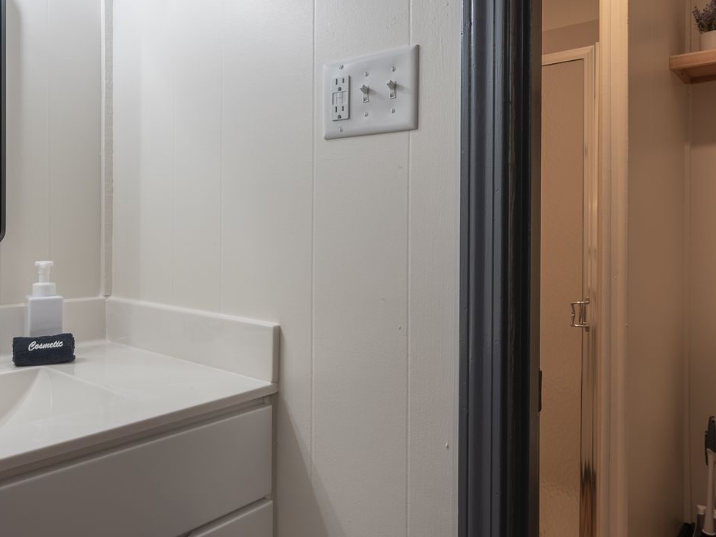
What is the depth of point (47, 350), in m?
1.113
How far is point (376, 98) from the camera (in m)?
0.894
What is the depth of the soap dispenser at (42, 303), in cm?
114.9
